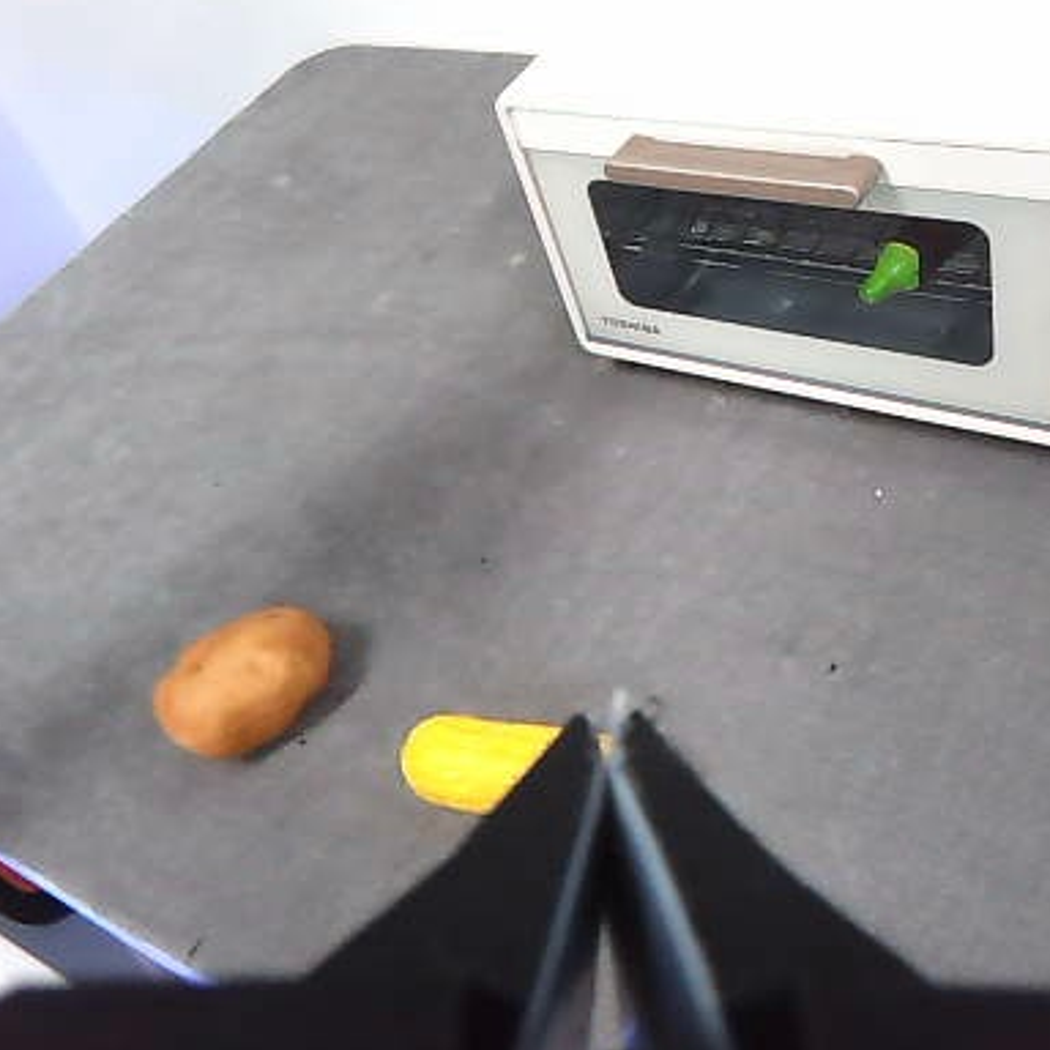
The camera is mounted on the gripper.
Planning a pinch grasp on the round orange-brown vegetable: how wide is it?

about 6.4 centimeters

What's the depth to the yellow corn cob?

about 57.1 centimeters

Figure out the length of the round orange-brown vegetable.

about 9.0 centimeters

